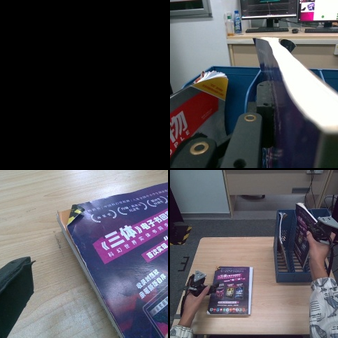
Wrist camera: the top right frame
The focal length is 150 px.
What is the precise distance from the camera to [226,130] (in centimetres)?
29.6

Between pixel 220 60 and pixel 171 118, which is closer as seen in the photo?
pixel 171 118

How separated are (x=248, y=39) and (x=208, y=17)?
0.393m

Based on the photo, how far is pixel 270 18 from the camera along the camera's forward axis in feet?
5.223

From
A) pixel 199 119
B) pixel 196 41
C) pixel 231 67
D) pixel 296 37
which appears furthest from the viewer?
pixel 196 41

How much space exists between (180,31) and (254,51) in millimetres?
723

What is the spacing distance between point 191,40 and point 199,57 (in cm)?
17.4

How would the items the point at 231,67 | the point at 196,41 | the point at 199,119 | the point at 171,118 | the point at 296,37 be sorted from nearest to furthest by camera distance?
the point at 171,118 < the point at 199,119 < the point at 231,67 < the point at 296,37 < the point at 196,41

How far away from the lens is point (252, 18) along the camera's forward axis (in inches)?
64.32

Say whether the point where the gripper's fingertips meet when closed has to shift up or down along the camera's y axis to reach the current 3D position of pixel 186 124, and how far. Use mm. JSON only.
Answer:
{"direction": "down", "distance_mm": 42}

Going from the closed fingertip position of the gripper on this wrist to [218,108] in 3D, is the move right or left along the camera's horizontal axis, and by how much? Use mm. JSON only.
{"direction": "left", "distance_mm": 70}

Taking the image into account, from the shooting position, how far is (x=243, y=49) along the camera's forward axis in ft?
4.649

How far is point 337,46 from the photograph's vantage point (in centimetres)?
118.4

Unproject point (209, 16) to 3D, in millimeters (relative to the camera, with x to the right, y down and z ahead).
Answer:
(-381, -583, 1330)

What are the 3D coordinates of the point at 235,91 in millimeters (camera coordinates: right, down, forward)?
(-30, 12, 256)

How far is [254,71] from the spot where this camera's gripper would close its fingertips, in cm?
12.6

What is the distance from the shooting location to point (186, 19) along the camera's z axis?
4.571ft

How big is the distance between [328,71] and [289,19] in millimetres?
1604

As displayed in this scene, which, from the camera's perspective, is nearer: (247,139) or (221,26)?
(247,139)

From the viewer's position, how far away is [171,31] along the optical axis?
1.485 metres

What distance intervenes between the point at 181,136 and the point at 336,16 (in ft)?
5.361

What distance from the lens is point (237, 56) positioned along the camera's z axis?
147.0cm

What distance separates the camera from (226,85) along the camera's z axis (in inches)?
8.63

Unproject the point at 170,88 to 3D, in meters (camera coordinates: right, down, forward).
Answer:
(-0.803, 0.044, 1.507)

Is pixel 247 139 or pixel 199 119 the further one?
pixel 199 119

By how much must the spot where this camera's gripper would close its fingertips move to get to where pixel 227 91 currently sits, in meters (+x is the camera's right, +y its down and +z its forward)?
(-0.059, 0.007, 0.147)

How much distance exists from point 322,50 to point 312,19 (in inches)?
16.77
